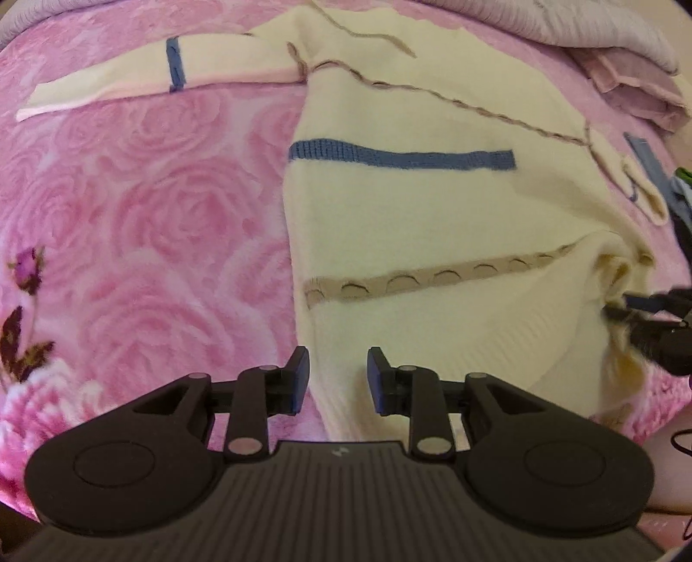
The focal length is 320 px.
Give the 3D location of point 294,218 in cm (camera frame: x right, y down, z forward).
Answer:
(-3.1, -4.3, 21.0)

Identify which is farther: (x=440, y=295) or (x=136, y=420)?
(x=440, y=295)

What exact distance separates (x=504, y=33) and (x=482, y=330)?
685 millimetres

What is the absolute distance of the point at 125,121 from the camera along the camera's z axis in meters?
0.227

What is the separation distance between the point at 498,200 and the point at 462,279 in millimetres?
99

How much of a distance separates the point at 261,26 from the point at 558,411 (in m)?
0.474

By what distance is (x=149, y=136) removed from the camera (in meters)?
0.225

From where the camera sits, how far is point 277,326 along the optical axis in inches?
7.41

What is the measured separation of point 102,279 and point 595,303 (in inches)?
15.84

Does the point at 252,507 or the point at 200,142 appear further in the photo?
the point at 200,142

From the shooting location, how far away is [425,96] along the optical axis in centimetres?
30.5

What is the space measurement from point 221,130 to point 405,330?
0.216 metres

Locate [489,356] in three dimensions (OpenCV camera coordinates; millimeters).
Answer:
(94, 46, 187)

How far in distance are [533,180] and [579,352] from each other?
0.586 ft

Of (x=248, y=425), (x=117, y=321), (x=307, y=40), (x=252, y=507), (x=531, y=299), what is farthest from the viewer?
(x=307, y=40)

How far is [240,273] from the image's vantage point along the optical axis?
0.196 m

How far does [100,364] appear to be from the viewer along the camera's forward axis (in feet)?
0.501

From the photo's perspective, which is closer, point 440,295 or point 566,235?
point 440,295

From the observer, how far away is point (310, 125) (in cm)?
23.9

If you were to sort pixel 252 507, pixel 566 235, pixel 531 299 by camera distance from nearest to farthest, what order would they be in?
pixel 252 507, pixel 531 299, pixel 566 235

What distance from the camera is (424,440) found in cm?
6.4

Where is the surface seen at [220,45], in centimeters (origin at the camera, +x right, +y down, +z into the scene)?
(-12.9, -25.4, 26.0)

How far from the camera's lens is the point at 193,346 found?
6.80 inches
